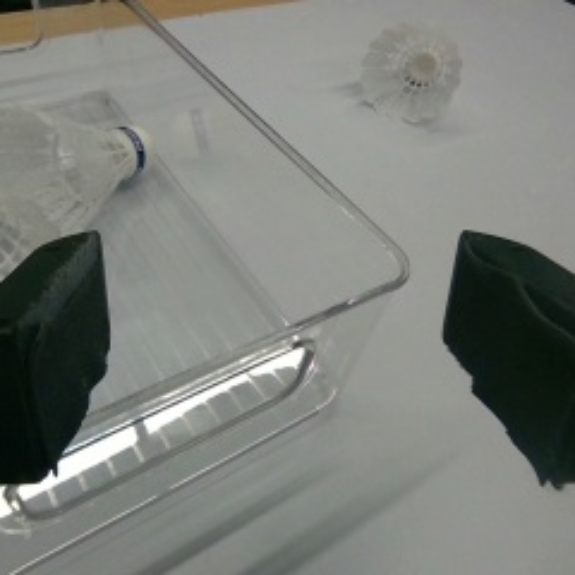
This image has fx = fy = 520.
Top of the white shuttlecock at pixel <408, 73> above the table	0.049 m
